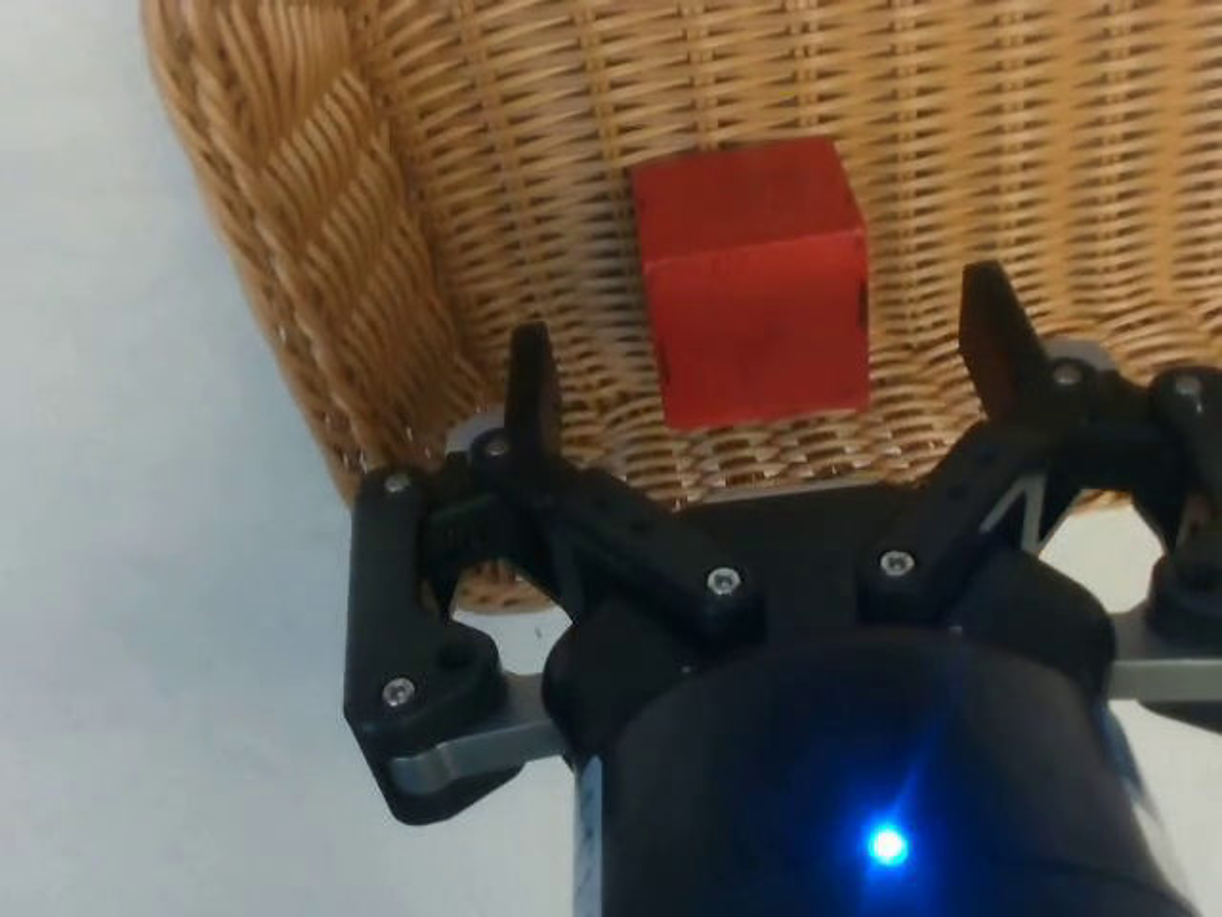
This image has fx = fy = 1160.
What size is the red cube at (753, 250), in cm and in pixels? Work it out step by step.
True size ~ 6.8 cm
Edges: (739, 150), (778, 418)
Size in the image = sqrt((778 - 739)**2 + (418 - 150)**2) = 271 px
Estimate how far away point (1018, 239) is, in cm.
31.8
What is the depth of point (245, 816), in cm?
48.9
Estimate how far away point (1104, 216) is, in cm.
31.5
